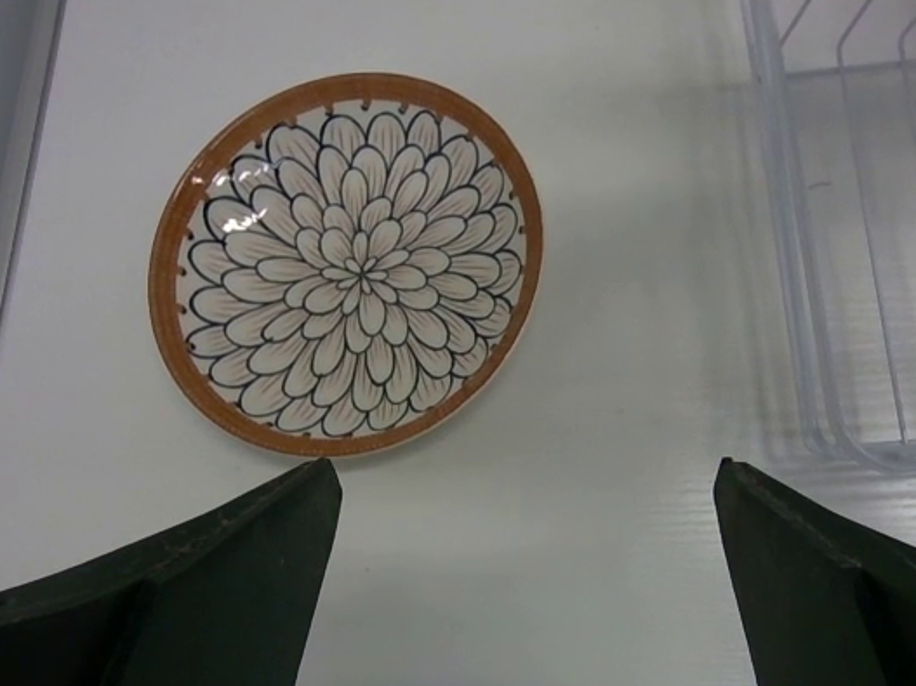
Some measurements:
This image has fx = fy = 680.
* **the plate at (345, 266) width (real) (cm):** 19.7
